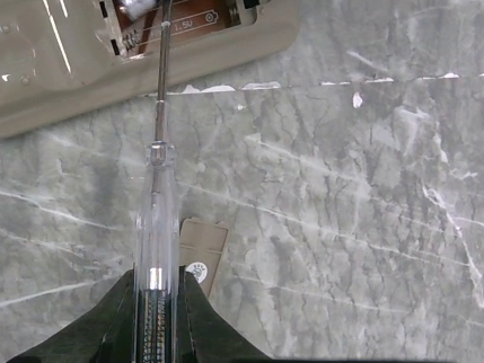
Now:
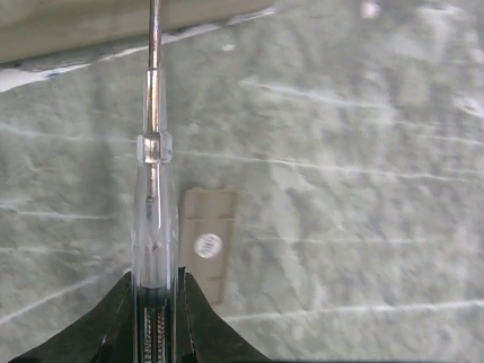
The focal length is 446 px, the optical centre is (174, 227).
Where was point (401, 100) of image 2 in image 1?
[376, 180]
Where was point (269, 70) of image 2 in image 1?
[269, 132]
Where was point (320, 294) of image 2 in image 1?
[290, 343]
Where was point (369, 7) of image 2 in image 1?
[355, 98]
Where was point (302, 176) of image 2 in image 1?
[286, 228]
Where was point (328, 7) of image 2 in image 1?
[324, 92]
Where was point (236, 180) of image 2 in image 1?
[229, 219]
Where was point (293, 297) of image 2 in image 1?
[265, 340]
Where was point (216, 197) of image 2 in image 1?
[209, 230]
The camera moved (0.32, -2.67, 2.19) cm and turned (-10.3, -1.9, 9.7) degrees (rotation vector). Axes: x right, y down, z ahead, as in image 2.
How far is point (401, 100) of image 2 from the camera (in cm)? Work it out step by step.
In image 1: (376, 180)
Lens distortion: small
Corrected for the turn = (376, 180) rotated by (10.3, 1.9, -9.7) degrees = (385, 58)
Disparity in y = 58 - 100 = -42 px
Pixels from centre = 58 - 227 = -169 px
Depth = (focal length * move down - pixels from centre * move ahead) / disparity = (446 * (-2.67) - (-169) * 2.19) / (-42) = (-1190.82 - (-370.11)) / (-42) = -820.71 / (-42) = 19.5 cm
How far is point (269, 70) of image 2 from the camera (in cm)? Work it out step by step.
In image 1: (269, 132)
Lens distortion: small
Corrected for the turn = (269, 132) rotated by (10.3, 1.9, -9.7) degrees = (265, 26)
Disparity in y = 26 - 70 = -44 px
Pixels from centre = 26 - 227 = -201 px
Depth = (focal length * move down - pixels from centre * move ahead) / disparity = (446 * (-2.67) - (-201) * 2.19) / (-44) = (-1190.82 - (-440.19)) / (-44) = -750.63 / (-44) = 17.1 cm
